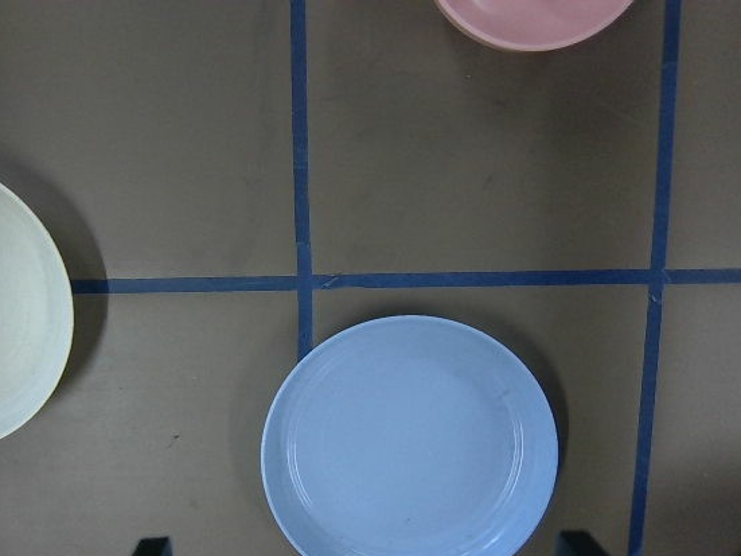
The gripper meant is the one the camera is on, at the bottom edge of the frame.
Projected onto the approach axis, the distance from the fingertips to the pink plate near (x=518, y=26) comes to 9.5 in.
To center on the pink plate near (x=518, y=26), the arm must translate right.
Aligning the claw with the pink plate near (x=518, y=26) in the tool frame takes 4.5 in to the right and 8.6 in up.
